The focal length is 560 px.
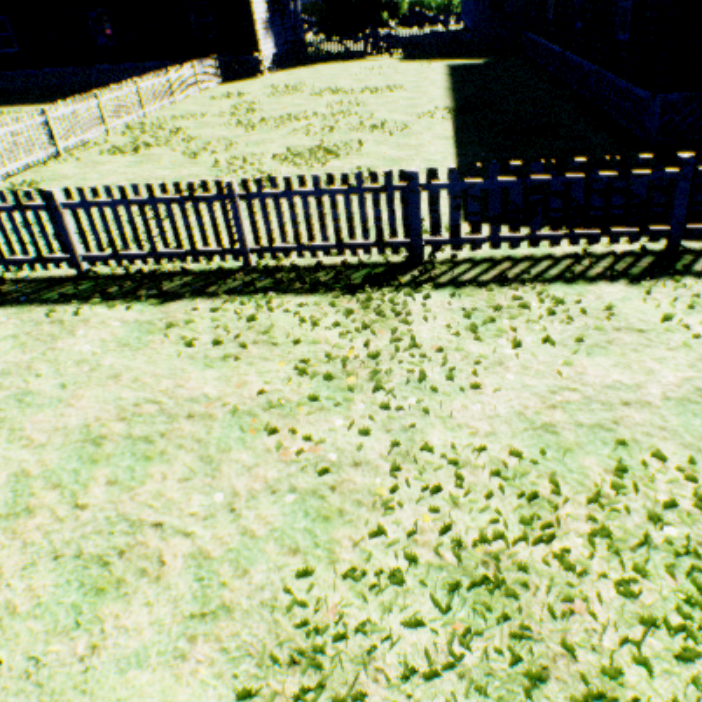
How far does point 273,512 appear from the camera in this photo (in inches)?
177

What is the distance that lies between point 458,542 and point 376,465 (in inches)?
39.4

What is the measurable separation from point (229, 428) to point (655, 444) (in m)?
3.68

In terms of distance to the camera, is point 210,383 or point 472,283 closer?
point 210,383

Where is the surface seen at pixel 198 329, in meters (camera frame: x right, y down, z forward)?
(-1.78, -0.30, 6.93)

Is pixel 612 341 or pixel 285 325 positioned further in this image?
pixel 285 325

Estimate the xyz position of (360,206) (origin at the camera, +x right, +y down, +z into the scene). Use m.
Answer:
(0.15, -2.00, 7.54)

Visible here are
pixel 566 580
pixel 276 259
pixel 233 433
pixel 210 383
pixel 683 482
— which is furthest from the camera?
pixel 276 259

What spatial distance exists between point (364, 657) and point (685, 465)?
108 inches

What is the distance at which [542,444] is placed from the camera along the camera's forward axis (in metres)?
4.61

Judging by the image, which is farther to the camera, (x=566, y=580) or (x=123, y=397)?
(x=123, y=397)

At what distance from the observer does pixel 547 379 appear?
5.27 metres

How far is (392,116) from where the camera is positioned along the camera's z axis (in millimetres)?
16414

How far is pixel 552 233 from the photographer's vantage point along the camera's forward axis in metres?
7.32

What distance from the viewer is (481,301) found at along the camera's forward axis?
6.63 m

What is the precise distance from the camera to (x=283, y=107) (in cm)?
1932

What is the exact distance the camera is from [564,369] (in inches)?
211

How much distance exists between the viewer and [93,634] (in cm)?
394

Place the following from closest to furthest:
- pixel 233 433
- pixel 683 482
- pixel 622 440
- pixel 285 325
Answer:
pixel 683 482 → pixel 622 440 → pixel 233 433 → pixel 285 325

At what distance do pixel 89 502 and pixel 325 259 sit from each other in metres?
4.46

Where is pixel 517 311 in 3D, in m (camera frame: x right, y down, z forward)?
(1.96, -0.47, 6.33)

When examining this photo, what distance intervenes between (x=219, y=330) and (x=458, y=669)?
15.0 feet

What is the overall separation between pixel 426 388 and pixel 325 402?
0.97 metres
